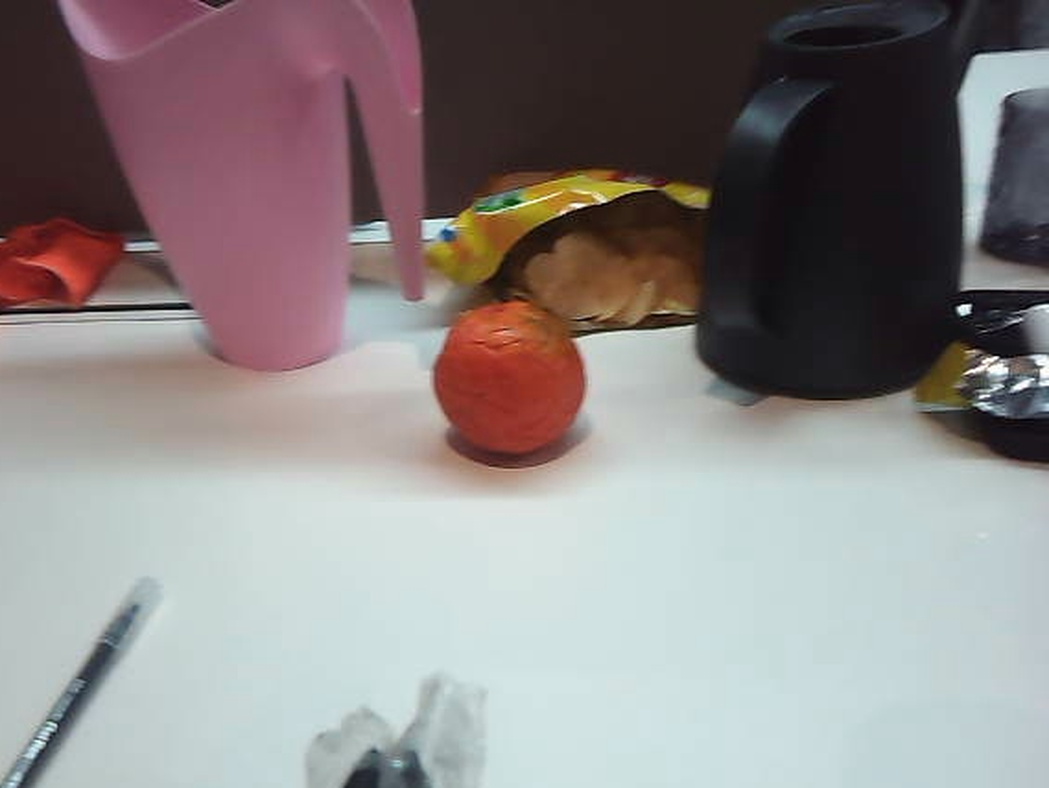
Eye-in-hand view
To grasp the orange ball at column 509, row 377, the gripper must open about 72 millimeters.
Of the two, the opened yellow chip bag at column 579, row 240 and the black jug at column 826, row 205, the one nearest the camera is the black jug.
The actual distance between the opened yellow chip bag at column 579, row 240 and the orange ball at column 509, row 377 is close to 204 millimeters.
